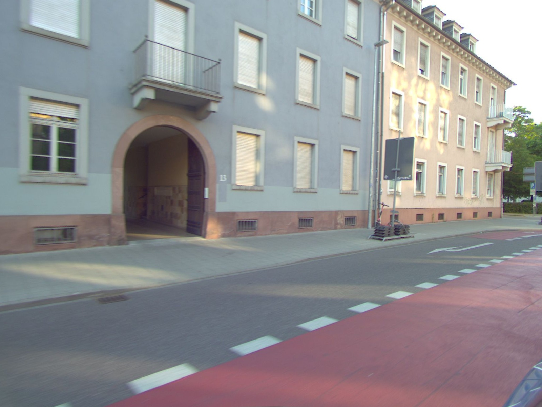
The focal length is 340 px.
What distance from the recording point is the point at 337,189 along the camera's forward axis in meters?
15.1

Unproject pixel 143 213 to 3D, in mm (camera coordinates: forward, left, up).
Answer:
(17438, 6579, -508)

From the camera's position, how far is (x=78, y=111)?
8.64 m

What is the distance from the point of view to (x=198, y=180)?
37.6 feet

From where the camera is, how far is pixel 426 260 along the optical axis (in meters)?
8.58

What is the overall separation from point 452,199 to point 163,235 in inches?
769

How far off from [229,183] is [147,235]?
123 inches

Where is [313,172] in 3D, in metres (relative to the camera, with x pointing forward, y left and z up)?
(14.18, -1.79, 1.25)

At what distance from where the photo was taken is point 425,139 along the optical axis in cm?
2002

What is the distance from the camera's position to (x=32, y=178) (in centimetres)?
796

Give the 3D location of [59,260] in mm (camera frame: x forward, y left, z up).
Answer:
(7424, 4647, -1200)

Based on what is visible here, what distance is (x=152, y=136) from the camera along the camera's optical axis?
14.2 meters

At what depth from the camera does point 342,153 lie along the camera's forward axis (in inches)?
597

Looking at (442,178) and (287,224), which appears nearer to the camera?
(287,224)

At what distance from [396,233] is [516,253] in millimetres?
4163

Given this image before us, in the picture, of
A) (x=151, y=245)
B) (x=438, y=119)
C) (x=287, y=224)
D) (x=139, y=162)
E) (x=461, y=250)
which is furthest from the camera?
(x=438, y=119)

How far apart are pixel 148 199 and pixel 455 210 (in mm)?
19525

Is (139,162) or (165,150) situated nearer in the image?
(165,150)

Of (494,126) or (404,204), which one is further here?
(494,126)

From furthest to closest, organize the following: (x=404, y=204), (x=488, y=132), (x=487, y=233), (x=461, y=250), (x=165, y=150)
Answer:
(x=488, y=132) > (x=404, y=204) > (x=487, y=233) > (x=165, y=150) > (x=461, y=250)

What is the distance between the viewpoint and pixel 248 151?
12.1 meters

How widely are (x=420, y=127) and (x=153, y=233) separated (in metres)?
16.3

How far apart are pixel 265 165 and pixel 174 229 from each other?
4223 mm
